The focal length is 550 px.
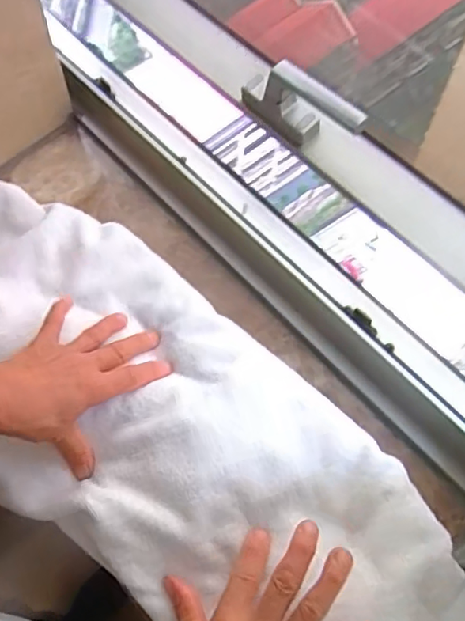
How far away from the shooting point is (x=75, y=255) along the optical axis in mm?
563

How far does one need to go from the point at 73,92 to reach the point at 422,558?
2.063ft

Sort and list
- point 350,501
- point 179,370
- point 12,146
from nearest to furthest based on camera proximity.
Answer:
1. point 350,501
2. point 179,370
3. point 12,146

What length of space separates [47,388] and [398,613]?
0.31 m

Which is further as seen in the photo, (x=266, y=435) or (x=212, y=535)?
(x=266, y=435)

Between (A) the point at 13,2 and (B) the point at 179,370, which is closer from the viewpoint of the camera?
(B) the point at 179,370

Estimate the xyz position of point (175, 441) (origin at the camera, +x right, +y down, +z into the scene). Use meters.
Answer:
(-0.048, 0.112, 0.451)

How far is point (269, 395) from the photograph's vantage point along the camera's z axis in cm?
49.3

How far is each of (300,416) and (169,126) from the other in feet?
1.31

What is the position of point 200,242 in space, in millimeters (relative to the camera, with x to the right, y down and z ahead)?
(-38, -69, 630)

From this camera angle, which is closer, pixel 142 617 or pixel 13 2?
pixel 13 2

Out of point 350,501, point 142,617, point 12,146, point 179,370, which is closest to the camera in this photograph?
point 350,501

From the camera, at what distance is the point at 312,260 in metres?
0.59

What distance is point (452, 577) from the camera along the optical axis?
1.281 feet

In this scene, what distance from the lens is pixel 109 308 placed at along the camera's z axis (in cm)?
53.5

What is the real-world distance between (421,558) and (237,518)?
0.461 feet

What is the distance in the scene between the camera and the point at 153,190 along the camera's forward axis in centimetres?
65.5

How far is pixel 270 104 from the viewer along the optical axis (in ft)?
2.05

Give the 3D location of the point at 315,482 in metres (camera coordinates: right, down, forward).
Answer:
(0.068, 0.143, 0.445)

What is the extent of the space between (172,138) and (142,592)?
50.8 cm

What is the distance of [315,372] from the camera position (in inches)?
21.65

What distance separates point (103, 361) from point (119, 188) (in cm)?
26.7

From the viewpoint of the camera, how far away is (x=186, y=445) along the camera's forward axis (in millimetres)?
447
